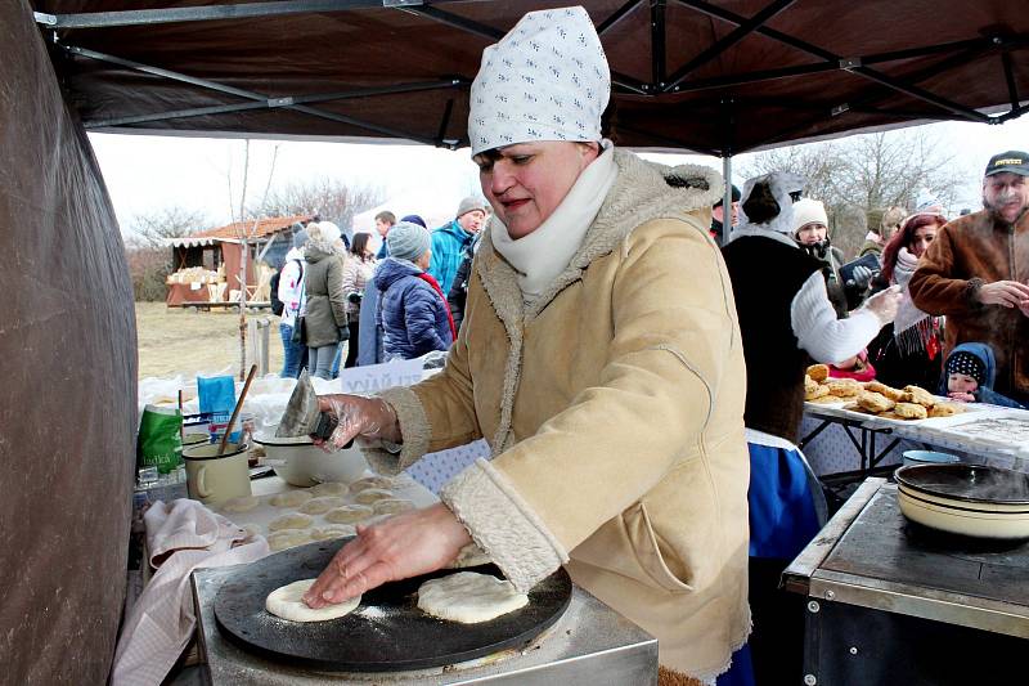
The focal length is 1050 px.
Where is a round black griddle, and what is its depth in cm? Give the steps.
Pixel: (372, 619)
Edges: (215, 614), (557, 619)
Span in the image = √((557 − 215)² + (619 − 614)²) = 342 px
Physical span ≈ 36.0 cm
Distance from the camera = focal length × physical span / span in the image = 1050 × 36.0 / 342 = 110.5 cm
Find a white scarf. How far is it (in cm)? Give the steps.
Pixel: (557, 228)
Edges: (519, 286), (614, 153)
Span in the image = √((614 − 519)² + (286 − 153)²) = 163 px
Physical span ≈ 23.2 cm
Distance from the camera = focal length × physical span / span in the image = 1050 × 23.2 / 163 = 149.4 cm
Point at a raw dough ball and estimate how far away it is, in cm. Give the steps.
Pixel: (470, 597)
Edges: (418, 597), (528, 597)
Span in the image = 528 − 418 = 110 px
Physical span ≈ 12.1 cm
Distance from the camera = focal length × physical span / span in the image = 1050 × 12.1 / 110 = 115.5 cm
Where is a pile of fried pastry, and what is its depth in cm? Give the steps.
Pixel: (875, 397)
Edges: (804, 384), (964, 411)
Span in the image = √((964 − 804)² + (411 − 384)²) = 162 px
Physical span ≈ 50.3 cm
Distance from the camera = focal length × physical span / span in the image = 1050 × 50.3 / 162 = 326.0 cm
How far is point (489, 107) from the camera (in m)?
1.435
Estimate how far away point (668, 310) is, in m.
1.299
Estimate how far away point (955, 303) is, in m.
3.538
